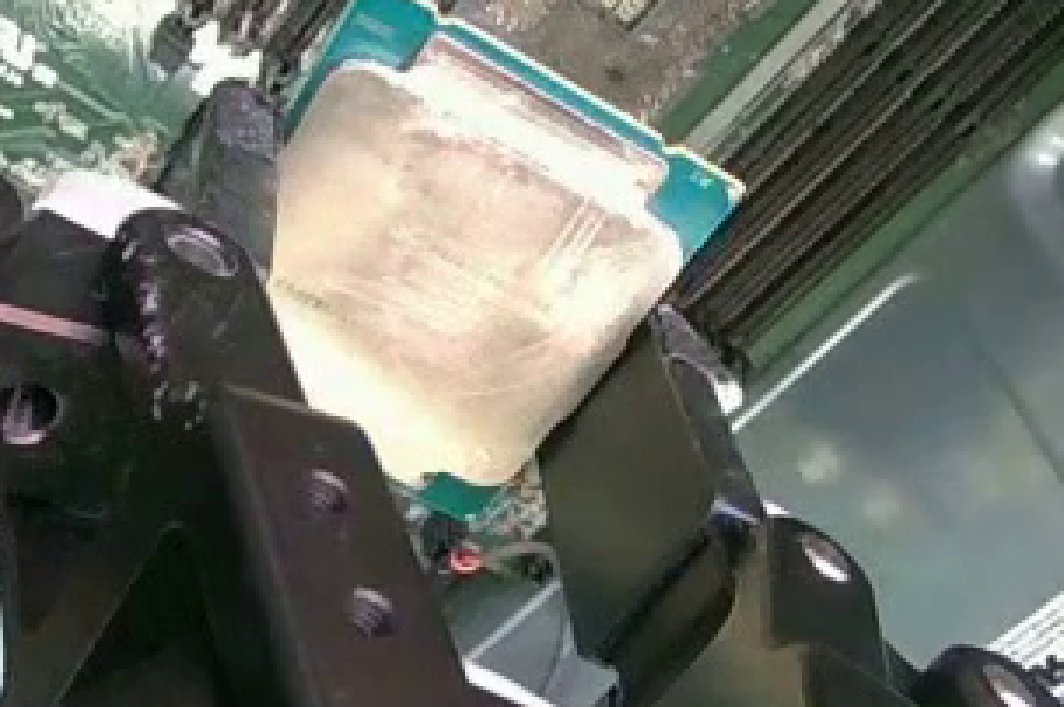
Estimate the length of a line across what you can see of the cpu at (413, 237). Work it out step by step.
Physical size: about 4.2 cm
Opposite edges: (282, 158), (615, 358)
Apparent size = sqrt((615 - 282)^2 + (358 - 158)^2) = 388 px
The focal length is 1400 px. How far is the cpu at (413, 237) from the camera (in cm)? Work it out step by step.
Distance = focal length * physical size / apparent size = 1400 * 4.2 / 388 = 15.2 cm
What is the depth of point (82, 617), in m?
0.097
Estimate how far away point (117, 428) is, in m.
0.106
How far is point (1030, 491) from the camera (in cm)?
24.8
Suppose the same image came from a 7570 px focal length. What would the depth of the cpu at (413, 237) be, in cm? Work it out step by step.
Distance = focal length * physical size / apparent size = 7570 * 4.2 / 388 = 81.9 cm
